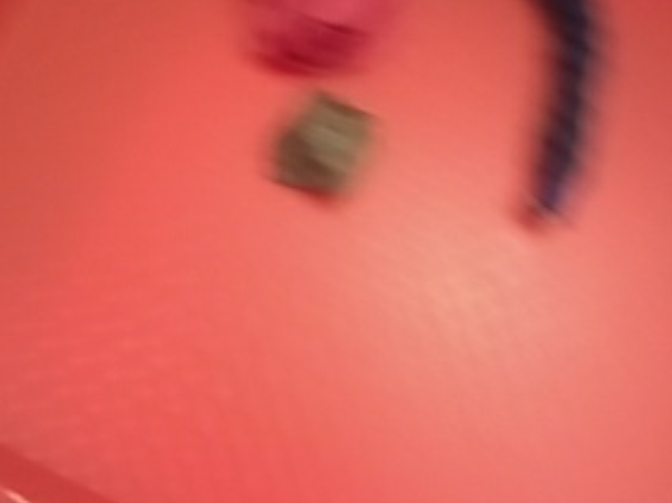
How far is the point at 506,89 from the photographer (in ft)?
0.901

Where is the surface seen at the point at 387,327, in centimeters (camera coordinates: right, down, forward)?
(1.7, 2.5, 26.0)

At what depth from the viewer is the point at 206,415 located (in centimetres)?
25.2

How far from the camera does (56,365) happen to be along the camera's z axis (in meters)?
0.251

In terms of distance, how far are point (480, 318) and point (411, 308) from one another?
0.024 meters

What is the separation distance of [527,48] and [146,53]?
130 mm

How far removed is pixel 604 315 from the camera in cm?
26.6

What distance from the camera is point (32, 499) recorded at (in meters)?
0.236

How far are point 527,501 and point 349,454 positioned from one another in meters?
0.062

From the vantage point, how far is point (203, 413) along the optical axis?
0.252 m

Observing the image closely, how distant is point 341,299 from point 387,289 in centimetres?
1.5

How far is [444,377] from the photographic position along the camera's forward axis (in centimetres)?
25.9

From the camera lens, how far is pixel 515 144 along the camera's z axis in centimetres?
27.2

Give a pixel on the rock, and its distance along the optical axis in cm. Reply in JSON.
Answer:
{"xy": [322, 144], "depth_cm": 25.8}

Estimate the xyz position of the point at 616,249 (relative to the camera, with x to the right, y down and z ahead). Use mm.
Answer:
(97, -1, 269)
